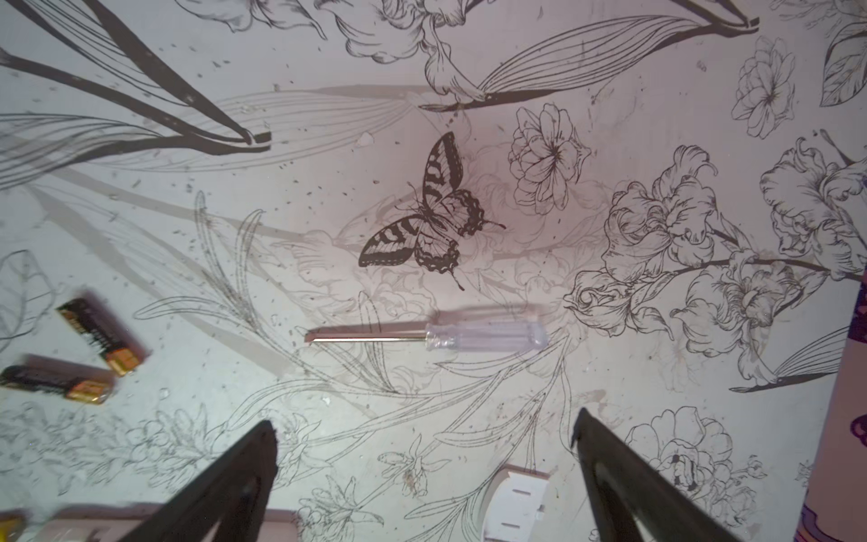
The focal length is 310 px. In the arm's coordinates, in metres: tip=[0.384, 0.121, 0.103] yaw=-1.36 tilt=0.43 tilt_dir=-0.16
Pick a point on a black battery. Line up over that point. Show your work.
Black battery: pixel (98, 337)
Going straight down, the gripper lands at: (397, 340)
Error right in the image ≈ -0.151 m
Error up in the image ≈ 0.012 m
Image right, in the arm's axes = (cos(yaw), sin(yaw)) = (cos(-1.36), sin(-1.36)) = (0.209, -0.978)
Image up, in the arm's axes = (-sin(yaw), cos(yaw)) = (0.978, 0.209)
Move = error right · image right + error up · image up = -0.151 · (0.209, -0.978) + 0.012 · (0.978, 0.209) = (-0.020, 0.150) m
Goal = tip + move = (0.384, 0.121) + (-0.020, 0.150) = (0.364, 0.271) m
Length of the move = √((-0.020)² + 0.150²) = 0.151 m
Already lined up (within 0.02 m)? 0.151 ≥ 0.02, so no
